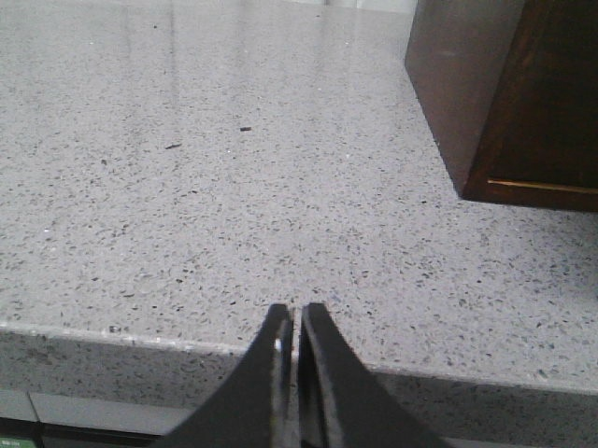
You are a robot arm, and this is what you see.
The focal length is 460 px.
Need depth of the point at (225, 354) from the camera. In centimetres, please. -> 17.3 cm
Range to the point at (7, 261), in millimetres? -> 202 mm
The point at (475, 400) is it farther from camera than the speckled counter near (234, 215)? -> no
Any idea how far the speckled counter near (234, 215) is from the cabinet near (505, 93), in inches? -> 5.8 in
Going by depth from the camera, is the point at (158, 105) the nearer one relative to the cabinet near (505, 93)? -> no
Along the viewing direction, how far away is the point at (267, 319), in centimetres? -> 9.8 cm
